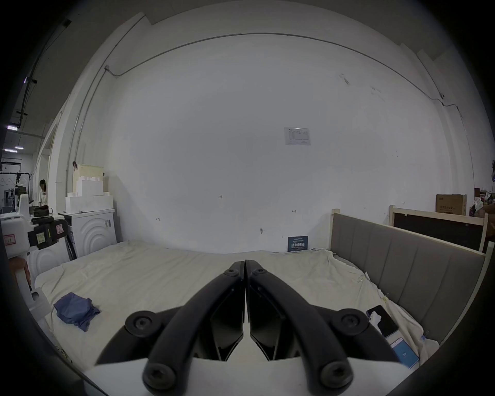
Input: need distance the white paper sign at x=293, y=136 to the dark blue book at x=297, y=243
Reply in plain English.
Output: Taking depth into account, the white paper sign at x=293, y=136 and the dark blue book at x=297, y=243 are 90.8 centimeters apart.
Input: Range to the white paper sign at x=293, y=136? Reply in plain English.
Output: From the lens, the white paper sign at x=293, y=136 is about 113.2 centimeters away.
